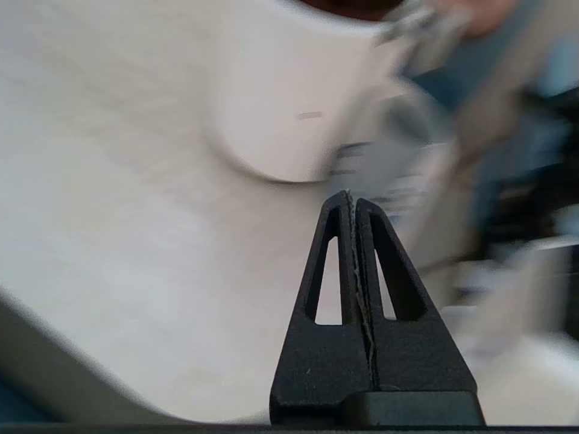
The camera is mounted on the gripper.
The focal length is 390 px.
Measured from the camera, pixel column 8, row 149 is 49 cm away.
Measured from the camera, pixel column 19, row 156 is 49 cm away.
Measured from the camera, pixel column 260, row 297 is 45 cm away.
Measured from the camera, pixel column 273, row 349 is 42 cm away.
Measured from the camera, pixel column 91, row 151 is 51 cm away.
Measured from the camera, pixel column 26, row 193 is 46 cm away.
